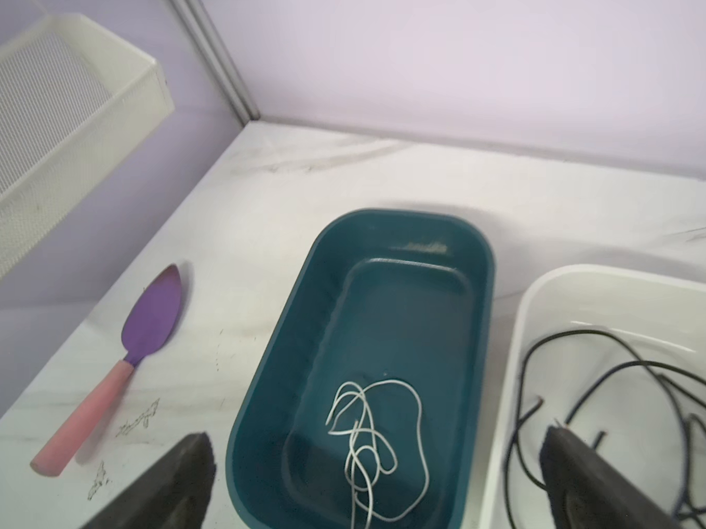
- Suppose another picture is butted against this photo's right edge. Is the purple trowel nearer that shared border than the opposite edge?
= no
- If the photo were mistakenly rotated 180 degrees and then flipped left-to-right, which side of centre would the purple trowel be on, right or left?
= left
